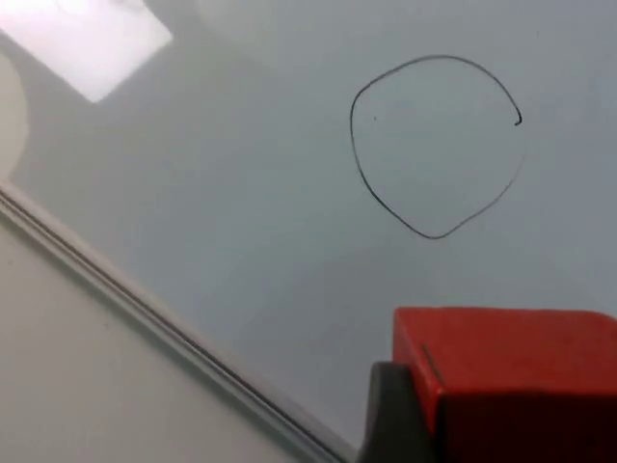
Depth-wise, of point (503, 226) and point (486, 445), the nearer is point (486, 445).
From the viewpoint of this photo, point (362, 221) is 35.6 cm away.
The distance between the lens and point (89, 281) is 35.3 cm.
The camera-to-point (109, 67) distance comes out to 40.5 cm.
